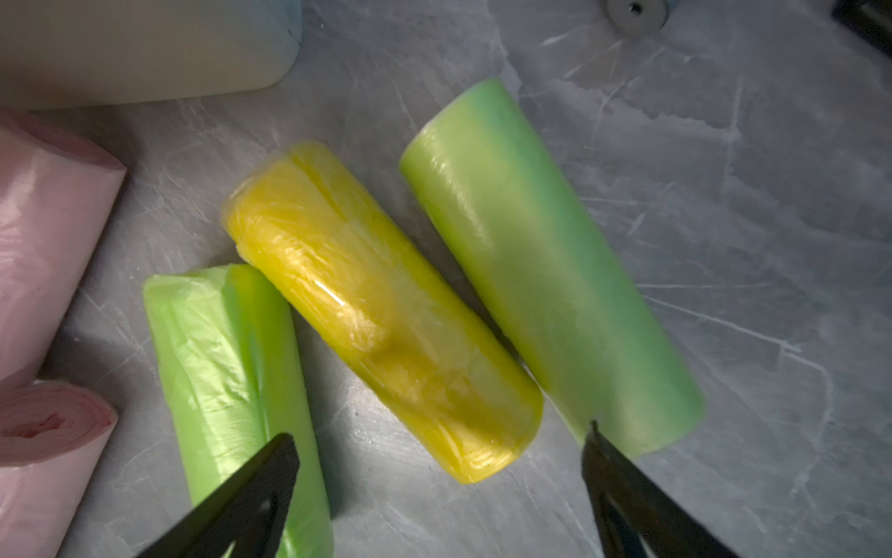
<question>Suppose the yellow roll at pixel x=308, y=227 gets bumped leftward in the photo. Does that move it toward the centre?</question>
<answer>no</answer>
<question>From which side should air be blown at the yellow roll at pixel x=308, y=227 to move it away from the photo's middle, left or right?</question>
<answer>right</answer>
